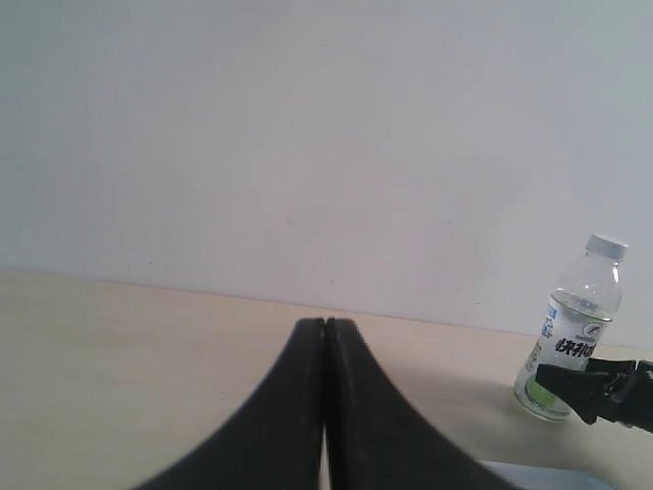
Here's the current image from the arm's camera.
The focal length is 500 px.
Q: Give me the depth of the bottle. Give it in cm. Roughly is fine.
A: 49
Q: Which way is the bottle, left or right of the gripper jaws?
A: right
